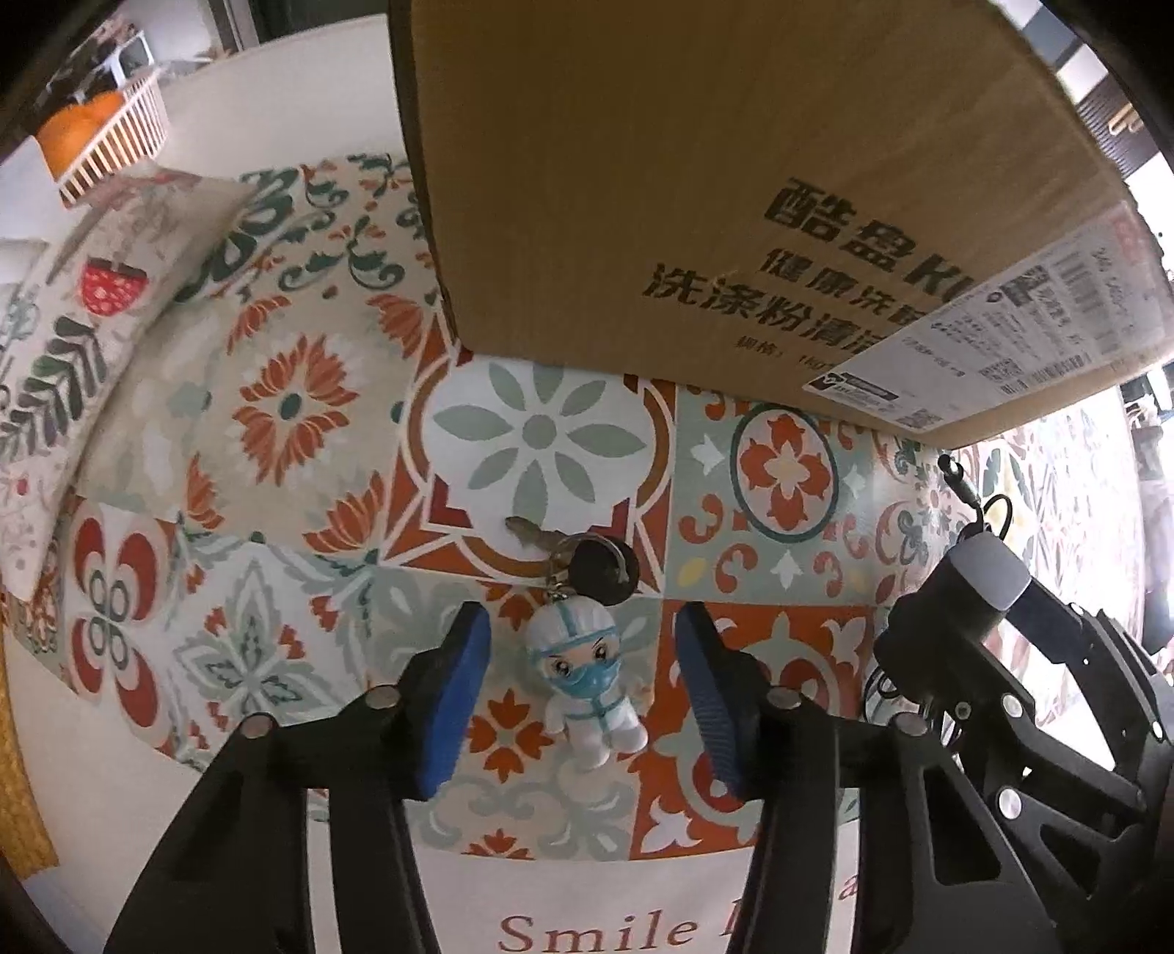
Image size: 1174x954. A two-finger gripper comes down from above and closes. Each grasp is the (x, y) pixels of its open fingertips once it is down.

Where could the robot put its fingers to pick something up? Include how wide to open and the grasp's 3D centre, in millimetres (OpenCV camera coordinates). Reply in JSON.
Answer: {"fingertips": [[501, 706], [652, 654]], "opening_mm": 49, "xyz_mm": [-1, 56, 130]}

